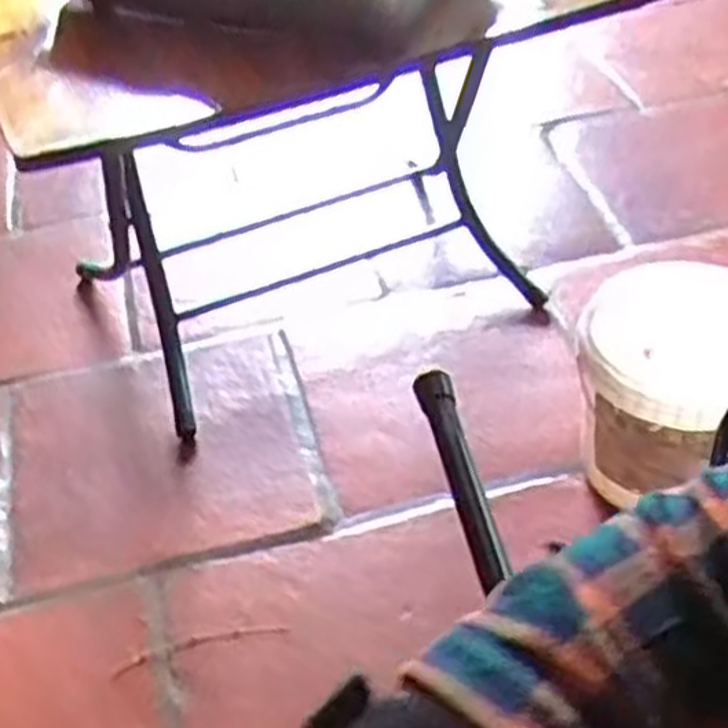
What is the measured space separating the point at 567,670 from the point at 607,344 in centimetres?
91.3

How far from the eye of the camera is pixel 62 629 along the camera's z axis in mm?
974

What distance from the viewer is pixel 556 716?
22.8 centimetres

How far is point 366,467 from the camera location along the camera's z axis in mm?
1101

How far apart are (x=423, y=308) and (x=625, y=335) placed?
0.934 ft

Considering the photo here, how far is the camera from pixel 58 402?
1.201 meters

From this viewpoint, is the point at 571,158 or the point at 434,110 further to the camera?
the point at 571,158

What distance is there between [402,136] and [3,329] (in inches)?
23.93

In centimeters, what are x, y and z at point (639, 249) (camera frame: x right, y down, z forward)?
(38.9, -16.2, 141.8)

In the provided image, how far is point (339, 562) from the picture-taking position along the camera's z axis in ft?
3.324

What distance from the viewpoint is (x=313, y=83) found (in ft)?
2.822

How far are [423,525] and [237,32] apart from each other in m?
0.515

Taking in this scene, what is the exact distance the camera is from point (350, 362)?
4.038 ft

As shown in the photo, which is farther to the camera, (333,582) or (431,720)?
(333,582)

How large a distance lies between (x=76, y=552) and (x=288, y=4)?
0.599 meters

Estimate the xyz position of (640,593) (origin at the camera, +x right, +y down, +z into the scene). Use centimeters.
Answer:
(6.8, 5.6, 24.6)

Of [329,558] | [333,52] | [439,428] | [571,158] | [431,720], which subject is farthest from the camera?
[571,158]

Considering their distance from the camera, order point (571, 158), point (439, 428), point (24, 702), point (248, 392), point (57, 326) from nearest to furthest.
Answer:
1. point (439, 428)
2. point (24, 702)
3. point (248, 392)
4. point (57, 326)
5. point (571, 158)

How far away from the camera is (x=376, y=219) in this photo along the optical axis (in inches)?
58.94

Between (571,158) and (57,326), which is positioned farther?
(571,158)

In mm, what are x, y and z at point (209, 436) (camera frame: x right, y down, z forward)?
(-178, 84, 1139)

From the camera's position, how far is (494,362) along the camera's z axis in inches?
48.70

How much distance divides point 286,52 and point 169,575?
0.529m
